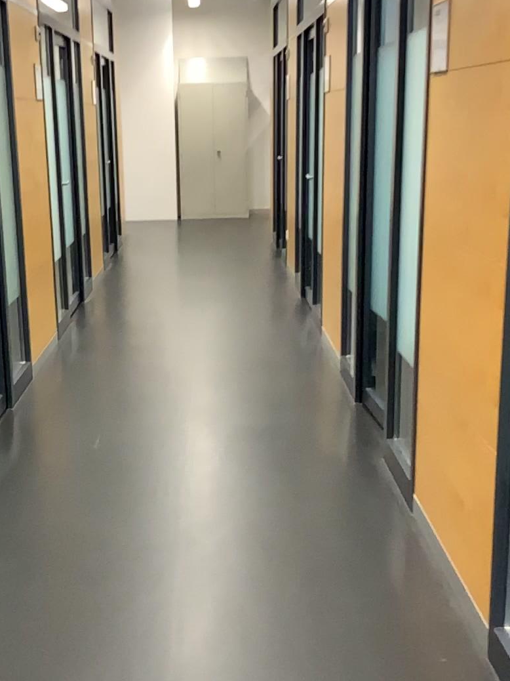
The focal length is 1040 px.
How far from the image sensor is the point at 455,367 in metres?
3.30

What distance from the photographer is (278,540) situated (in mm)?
3671

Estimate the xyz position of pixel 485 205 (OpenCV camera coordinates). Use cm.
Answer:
(62, -36, 288)

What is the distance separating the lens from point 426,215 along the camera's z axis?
358 cm

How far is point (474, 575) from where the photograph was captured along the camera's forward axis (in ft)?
10.1

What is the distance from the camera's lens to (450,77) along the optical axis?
10.7 ft

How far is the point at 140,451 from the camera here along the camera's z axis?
15.0ft

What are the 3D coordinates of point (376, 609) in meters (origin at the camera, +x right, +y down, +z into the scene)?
(0.37, 0.81, 3.15)

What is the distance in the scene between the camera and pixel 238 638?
2970 millimetres

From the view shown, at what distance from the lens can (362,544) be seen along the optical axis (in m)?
3.64

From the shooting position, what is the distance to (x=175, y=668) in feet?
9.20
